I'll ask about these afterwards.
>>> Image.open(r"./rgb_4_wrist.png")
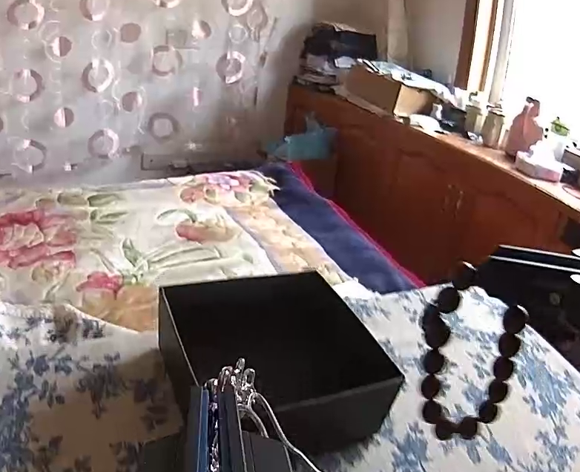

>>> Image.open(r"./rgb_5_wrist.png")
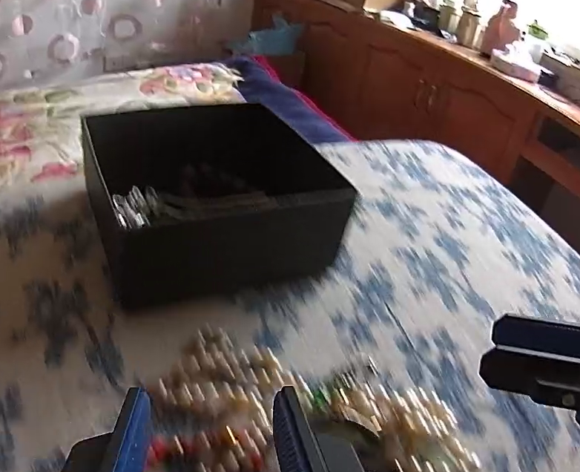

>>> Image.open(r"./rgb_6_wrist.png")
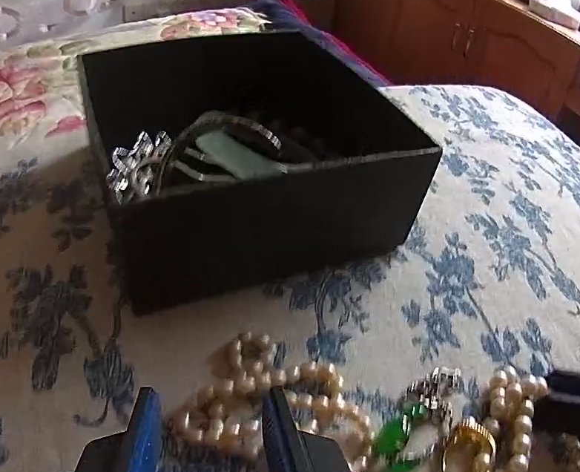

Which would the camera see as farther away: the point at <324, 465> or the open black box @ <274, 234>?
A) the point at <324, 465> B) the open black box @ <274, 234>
B
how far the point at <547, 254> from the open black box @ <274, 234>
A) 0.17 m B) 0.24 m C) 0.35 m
A
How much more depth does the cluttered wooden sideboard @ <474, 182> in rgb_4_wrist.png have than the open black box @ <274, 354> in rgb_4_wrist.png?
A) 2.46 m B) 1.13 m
B
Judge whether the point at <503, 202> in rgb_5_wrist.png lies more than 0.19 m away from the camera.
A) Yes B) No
A
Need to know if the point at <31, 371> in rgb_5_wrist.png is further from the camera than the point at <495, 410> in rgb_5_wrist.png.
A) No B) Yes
A
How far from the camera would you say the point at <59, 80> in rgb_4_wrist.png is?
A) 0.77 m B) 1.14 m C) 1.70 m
C
